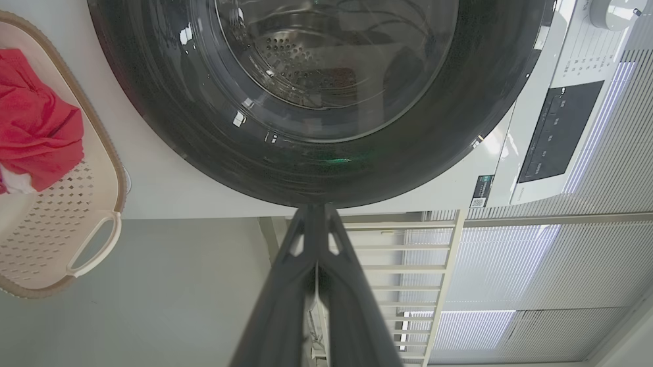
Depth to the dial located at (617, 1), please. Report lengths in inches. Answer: 12.4 inches
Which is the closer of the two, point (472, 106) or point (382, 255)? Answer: Point (472, 106)
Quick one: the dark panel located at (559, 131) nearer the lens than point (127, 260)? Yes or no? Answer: Yes
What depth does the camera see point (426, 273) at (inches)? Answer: 76.0 inches
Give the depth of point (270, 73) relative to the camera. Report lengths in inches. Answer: 16.5 inches
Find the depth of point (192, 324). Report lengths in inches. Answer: 35.9 inches
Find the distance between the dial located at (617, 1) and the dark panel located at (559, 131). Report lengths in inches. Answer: 6.4 inches
